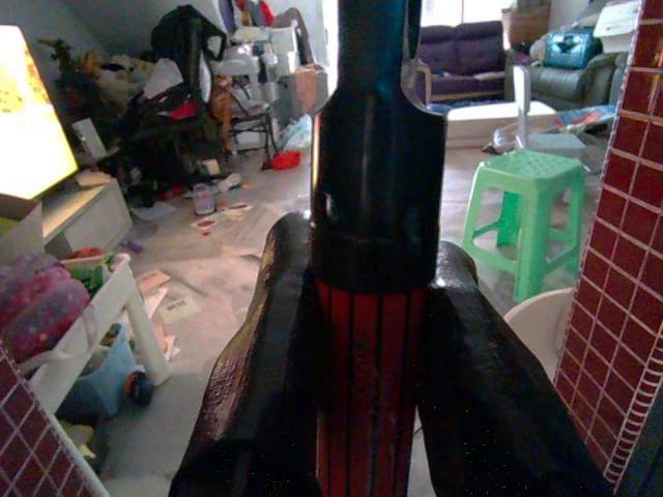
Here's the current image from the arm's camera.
Answer this for the image: pixel (582, 408) closer to the camera than the red ribbed handle near (372, 383)?
A) No
B) Yes

A)

Quick one: depth of pixel (85, 476)?
A) 157.2 cm
B) 224.2 cm
C) 77.3 cm
D) 110.2 cm

C)

From where this photo was taken, how far away is pixel (125, 335)?
A) 221.3 cm
B) 122.8 cm
C) 398.8 cm

B)

